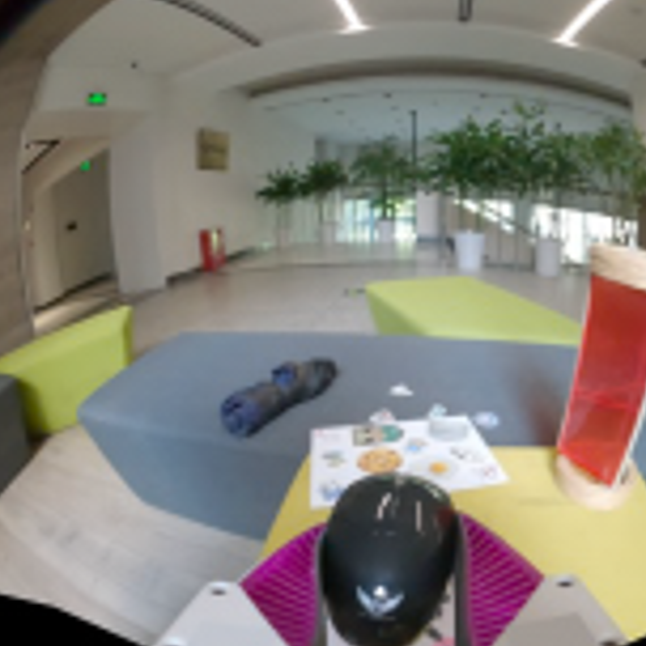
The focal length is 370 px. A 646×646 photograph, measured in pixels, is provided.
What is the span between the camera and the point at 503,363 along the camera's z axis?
2.278 ft

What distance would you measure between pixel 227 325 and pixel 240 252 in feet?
12.507

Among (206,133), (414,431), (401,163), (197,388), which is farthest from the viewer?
(401,163)

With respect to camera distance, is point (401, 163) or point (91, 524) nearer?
point (91, 524)

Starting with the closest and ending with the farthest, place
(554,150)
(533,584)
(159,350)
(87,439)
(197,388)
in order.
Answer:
(533,584) < (197,388) < (159,350) < (87,439) < (554,150)

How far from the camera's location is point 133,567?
2.208 feet

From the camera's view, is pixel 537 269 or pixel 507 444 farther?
pixel 537 269

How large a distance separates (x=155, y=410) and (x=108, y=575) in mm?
483

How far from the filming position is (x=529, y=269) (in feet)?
12.027

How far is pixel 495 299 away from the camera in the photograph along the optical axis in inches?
44.98

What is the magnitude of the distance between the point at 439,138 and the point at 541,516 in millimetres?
4024

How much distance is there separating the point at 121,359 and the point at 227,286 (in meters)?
2.790

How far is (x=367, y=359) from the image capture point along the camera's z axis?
0.778 metres

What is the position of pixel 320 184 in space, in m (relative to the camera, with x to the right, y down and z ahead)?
(-0.103, -2.396, 6.139)

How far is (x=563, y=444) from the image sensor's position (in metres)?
0.313

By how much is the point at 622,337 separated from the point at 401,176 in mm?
6068

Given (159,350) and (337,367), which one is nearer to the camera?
(337,367)

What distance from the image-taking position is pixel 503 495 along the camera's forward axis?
31.3 centimetres

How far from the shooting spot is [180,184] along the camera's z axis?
474.9 centimetres

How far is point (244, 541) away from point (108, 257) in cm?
778.0

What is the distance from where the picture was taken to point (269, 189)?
6.367 metres

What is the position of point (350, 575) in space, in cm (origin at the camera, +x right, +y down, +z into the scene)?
(0.6, 8.4, 10.4)

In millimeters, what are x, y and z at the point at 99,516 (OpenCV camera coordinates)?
(-700, 526, 841)
